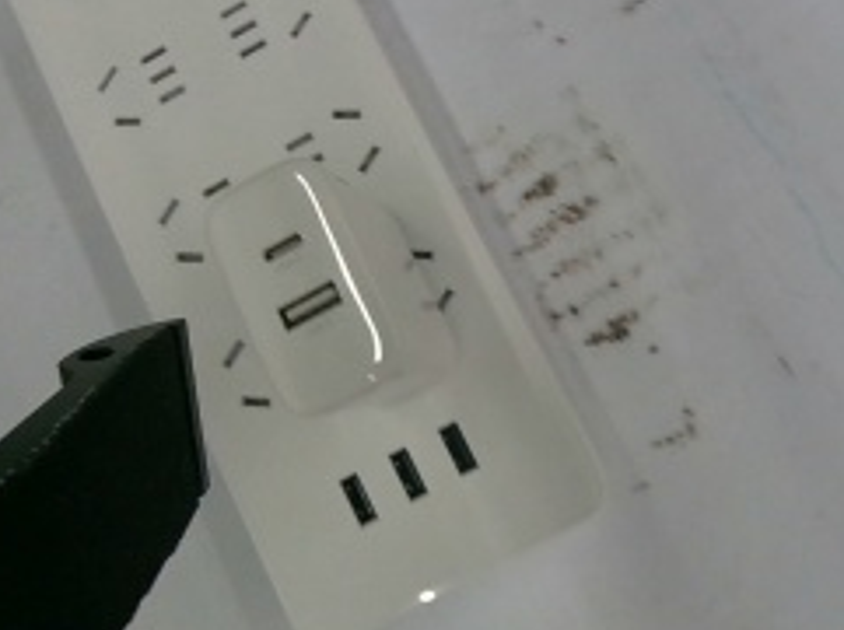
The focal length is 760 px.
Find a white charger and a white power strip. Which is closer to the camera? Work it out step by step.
White charger: pixel (348, 330), depth ≈ 14.5 cm
White power strip: pixel (215, 64), depth ≈ 20.3 cm
Compare the depths: 14.5 < 20.3
Answer: white charger
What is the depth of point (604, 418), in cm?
21.1
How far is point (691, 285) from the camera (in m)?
0.212
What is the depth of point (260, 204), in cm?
14.7
